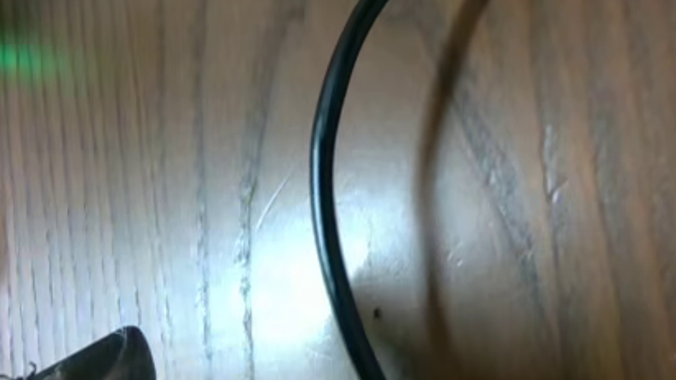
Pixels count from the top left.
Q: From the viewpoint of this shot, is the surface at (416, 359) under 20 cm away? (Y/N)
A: Y
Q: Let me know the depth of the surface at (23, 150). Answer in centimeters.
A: It's 18 cm away.
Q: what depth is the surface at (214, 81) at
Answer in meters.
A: It's roughly 0.15 m from the lens.
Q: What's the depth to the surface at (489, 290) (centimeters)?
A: The depth is 11 cm.
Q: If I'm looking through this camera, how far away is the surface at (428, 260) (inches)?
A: It's 5 in away.
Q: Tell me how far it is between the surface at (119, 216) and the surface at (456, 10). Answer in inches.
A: Just about 4 in.
